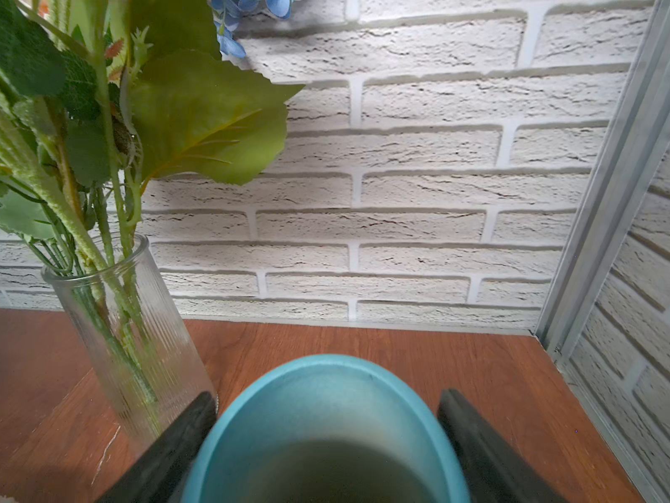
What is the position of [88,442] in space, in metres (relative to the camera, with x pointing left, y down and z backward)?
(0.259, 0.188, -0.293)

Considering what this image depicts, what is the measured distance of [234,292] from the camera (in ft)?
1.48

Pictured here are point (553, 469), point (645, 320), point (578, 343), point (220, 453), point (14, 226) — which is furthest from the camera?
point (578, 343)

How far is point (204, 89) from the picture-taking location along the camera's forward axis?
17.6cm

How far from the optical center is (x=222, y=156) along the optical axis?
0.21m

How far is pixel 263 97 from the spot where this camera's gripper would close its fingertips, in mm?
178

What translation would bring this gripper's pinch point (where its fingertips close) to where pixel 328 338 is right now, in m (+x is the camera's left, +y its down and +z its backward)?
(0.007, 0.066, -0.304)

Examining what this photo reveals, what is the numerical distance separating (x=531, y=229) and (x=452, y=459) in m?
0.37

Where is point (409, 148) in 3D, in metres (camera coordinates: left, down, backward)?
(-0.086, -0.113, -0.330)

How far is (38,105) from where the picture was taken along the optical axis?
11.8 centimetres

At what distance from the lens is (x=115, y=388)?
23.9cm

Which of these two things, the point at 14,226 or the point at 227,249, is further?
the point at 227,249

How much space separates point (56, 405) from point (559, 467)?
21.16 inches

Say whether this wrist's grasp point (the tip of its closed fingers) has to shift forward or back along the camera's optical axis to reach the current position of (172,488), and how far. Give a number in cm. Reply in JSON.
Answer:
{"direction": "back", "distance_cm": 3.1}

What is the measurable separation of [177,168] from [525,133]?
1.141ft

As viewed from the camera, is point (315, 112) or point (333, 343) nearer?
point (315, 112)

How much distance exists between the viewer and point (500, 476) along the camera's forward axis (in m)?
0.07

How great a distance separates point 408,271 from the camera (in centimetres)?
40.7

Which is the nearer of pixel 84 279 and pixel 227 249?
pixel 84 279

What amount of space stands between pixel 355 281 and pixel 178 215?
271mm

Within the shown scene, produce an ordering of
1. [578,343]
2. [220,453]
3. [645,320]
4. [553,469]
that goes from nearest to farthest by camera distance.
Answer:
1. [220,453]
2. [553,469]
3. [645,320]
4. [578,343]

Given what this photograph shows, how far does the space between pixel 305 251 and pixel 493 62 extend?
296 millimetres

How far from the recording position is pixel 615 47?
271 mm

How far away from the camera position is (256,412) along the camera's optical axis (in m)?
0.09

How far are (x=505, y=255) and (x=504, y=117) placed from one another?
164mm

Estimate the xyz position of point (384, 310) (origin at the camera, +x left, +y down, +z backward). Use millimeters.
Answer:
(-74, 85, -441)

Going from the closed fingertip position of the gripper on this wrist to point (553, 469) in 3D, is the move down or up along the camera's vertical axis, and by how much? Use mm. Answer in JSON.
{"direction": "down", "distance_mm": 135}
